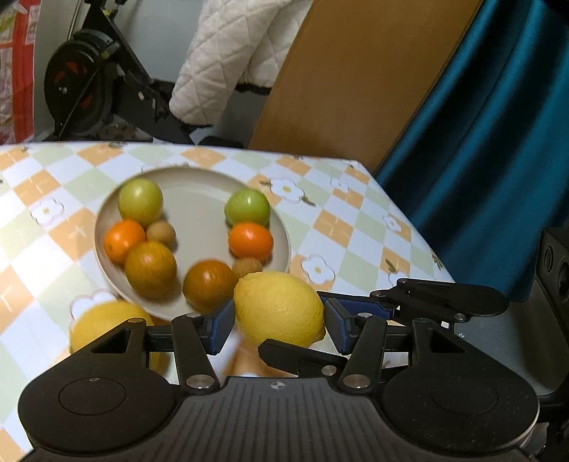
(1) the yellow lemon at [279, 307] or the wooden board at [356, 78] nearer to camera
Reply in plain English.
Solution: The closer one is the yellow lemon.
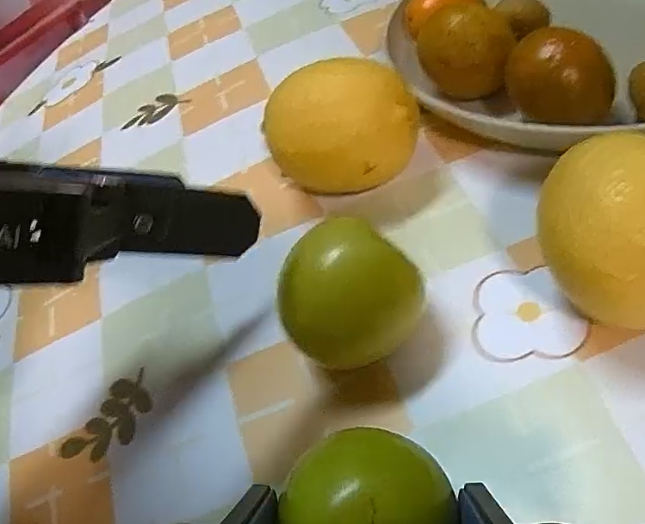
(2) pixel [458, 271] or the green fruit at [366, 515] nearer to camera
Reply in plain English.
Solution: The closer one is the green fruit at [366, 515].
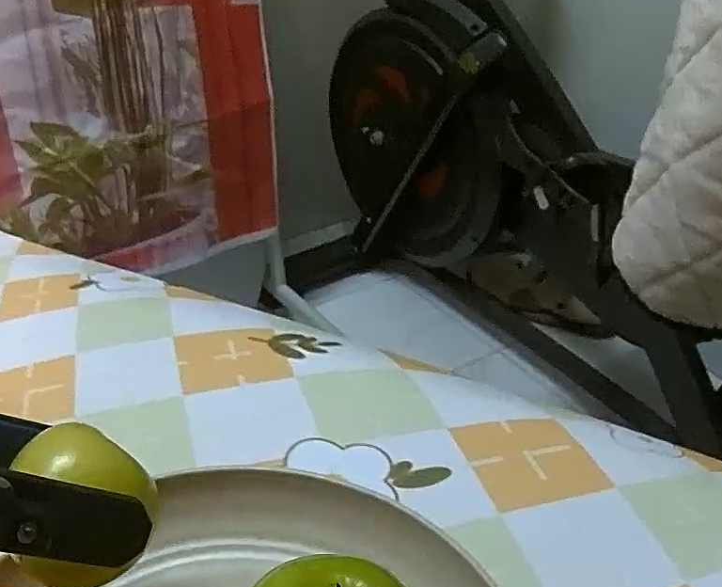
(3) pixel [437, 575] or pixel [572, 502] nearer to camera
Reply in plain English.
Solution: The closer one is pixel [437, 575].
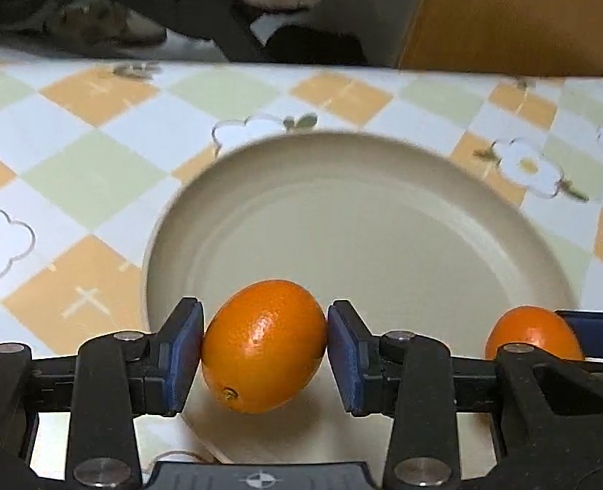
(4) the orange at [264, 346] or the plate at [370, 215] nearer to camera
Reply in plain English.
Solution: The closer one is the orange.
